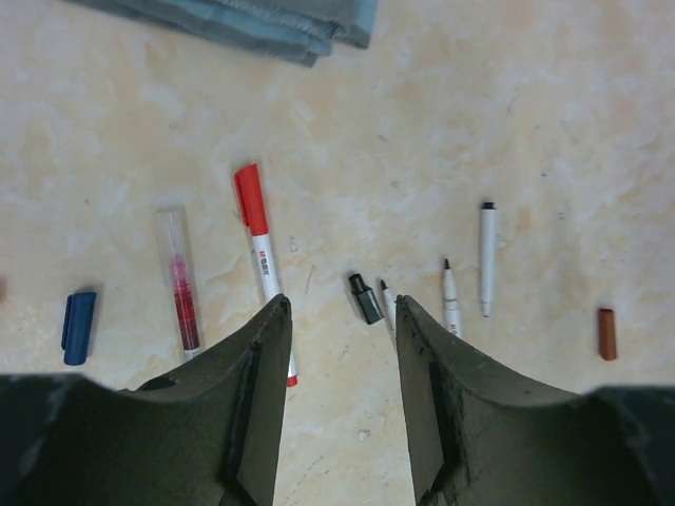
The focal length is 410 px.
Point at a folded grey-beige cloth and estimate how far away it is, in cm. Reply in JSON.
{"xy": [265, 25], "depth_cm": 22.8}
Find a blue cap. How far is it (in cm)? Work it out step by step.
Position in the image: (77, 326)
Endpoints: (72, 364), (82, 291)
Size in the image = √((82 - 72)² + (364 - 291)²) = 74 px
Actual size ≈ 4.2 cm
Depth = focal length × actual size / size in the image = 410 × 4.2 / 74 = 23.3 cm
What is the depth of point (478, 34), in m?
0.282
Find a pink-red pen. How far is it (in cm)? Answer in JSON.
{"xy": [179, 278], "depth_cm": 23.9}
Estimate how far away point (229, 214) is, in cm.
25.1
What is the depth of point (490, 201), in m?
0.292
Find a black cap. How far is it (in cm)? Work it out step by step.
Position in the image: (364, 299)
Endpoints: (353, 274), (376, 320)
Size in the image = √((376 - 353)² + (320 - 274)²) = 51 px
Actual size ≈ 3.4 cm
Depth = focal length × actual size / size in the image = 410 × 3.4 / 51 = 27.3 cm
